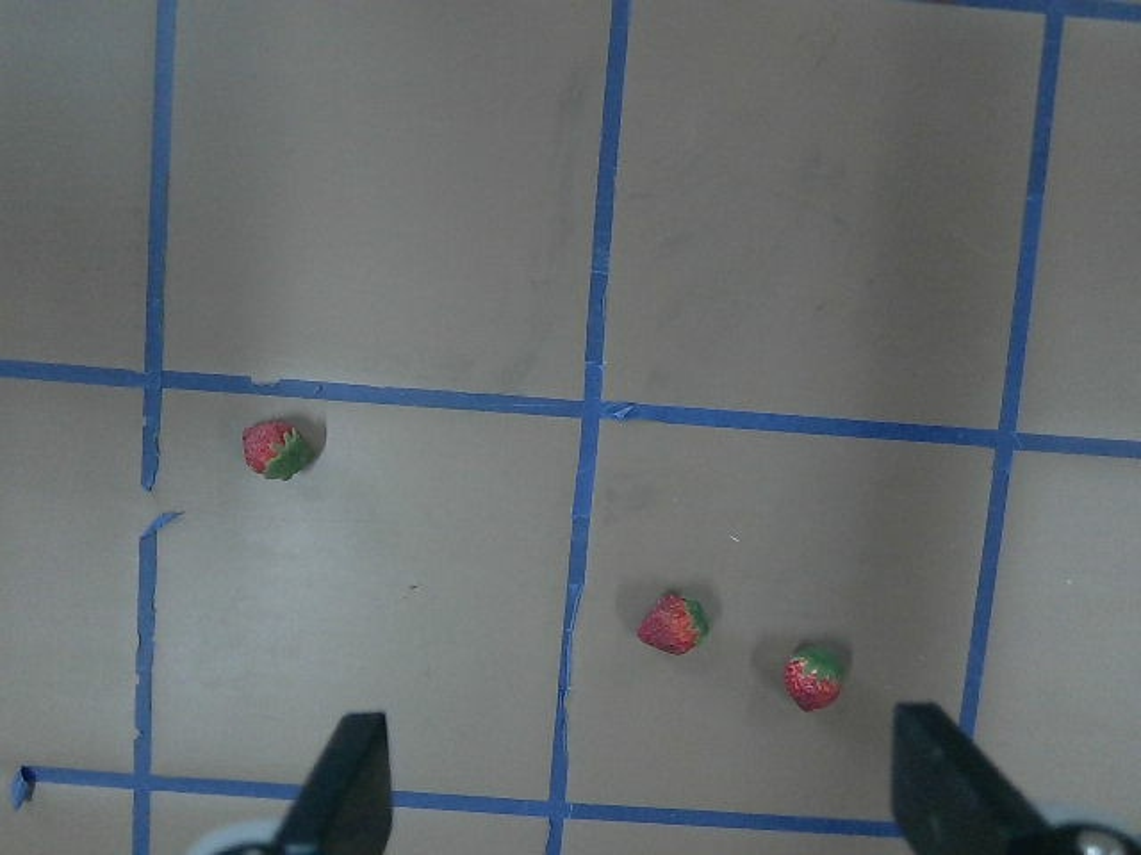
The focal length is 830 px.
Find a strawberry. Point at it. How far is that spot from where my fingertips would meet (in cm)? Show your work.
Where the fingertips would meet: at (636, 728), depth: about 16.0 cm
Strawberry: at (674, 627), depth: about 44.9 cm
Ahead = object depth - fingertip depth = 44.9 - 16.0 = 28.9 cm
Right of the fingertips: about 4.3 cm
Down from the fingertips: about 4.9 cm
Straight-line distance = sqrt(ahead^2 + right^2 + down^2) = sqrt(28.9^2 + 4.3^2 + 4.9^2) = 29.6 cm
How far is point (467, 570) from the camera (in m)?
0.472
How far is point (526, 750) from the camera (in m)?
0.481
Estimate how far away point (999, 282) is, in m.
0.461
